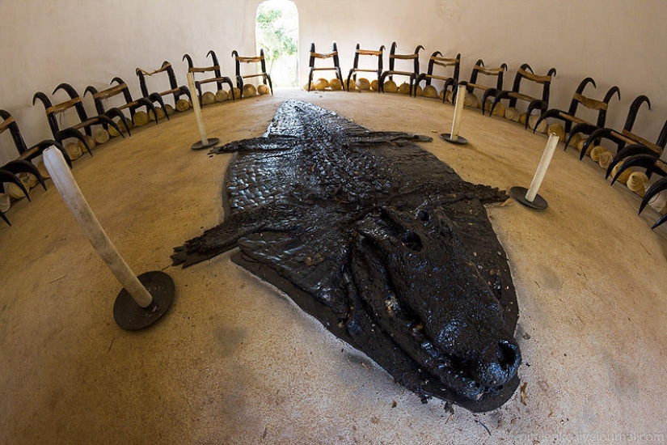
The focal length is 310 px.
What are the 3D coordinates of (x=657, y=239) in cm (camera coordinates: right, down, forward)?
(257, 13, 247)

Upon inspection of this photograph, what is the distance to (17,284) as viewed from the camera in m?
1.98

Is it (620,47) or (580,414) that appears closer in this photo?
(580,414)

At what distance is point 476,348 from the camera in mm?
1162

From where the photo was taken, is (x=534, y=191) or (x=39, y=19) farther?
(x=39, y=19)

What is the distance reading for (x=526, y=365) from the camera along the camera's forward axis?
1497mm

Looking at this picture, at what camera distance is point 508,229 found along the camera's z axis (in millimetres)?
2201

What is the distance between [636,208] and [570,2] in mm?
3522

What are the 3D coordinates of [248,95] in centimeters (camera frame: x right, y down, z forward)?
(-173, -260, 634)

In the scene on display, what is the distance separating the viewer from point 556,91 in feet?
16.2

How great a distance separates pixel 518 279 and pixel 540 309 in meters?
0.20

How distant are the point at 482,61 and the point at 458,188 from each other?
4.75 m

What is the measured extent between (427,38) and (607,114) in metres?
4.31

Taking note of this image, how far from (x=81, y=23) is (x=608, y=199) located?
6.71 metres

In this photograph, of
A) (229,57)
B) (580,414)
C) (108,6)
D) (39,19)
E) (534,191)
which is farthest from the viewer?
(229,57)

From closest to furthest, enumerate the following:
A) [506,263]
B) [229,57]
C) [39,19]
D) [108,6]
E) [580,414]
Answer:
[580,414] → [506,263] → [39,19] → [108,6] → [229,57]

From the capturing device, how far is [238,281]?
71.2 inches

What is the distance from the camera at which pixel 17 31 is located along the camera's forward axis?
3551mm

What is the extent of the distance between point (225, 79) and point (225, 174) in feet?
12.6

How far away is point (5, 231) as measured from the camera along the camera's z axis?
8.77 feet

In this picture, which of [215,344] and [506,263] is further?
[506,263]

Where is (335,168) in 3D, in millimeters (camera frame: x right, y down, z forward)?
(20, -441, 2555)

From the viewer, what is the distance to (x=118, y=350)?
153 centimetres
